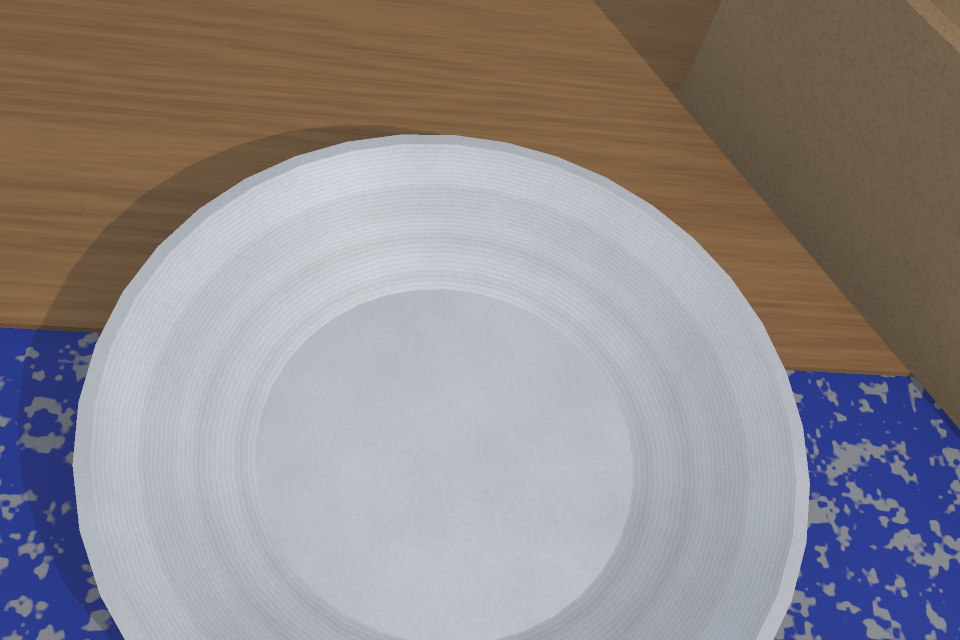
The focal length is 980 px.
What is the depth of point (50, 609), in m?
0.199
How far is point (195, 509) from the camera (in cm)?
20.0
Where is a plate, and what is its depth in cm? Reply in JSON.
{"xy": [438, 414], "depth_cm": 22.6}
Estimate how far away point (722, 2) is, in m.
0.262
